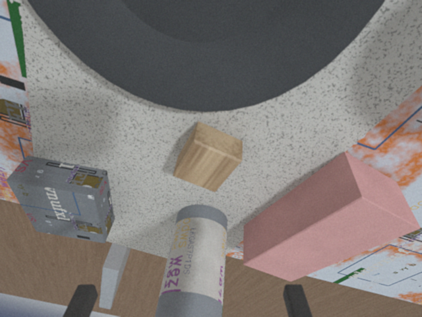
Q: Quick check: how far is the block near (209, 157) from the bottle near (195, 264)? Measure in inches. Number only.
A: 3.8
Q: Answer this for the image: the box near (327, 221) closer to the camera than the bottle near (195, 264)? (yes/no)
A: Yes
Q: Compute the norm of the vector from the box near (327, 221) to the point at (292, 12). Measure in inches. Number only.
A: 5.3
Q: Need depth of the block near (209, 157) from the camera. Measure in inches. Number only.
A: 7.0
